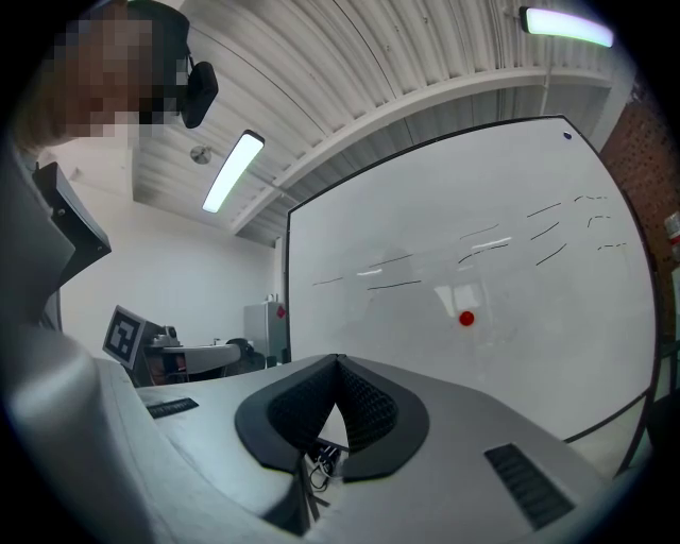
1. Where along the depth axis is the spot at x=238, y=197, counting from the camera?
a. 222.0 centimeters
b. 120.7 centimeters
a
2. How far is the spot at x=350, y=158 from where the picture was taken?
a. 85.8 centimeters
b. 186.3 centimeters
b
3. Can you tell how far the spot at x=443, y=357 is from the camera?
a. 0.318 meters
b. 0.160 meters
a
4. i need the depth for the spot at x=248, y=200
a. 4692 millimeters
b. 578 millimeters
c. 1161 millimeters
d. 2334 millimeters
d
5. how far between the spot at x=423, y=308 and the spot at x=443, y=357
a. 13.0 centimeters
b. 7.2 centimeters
a
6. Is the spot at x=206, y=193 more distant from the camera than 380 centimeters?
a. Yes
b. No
b
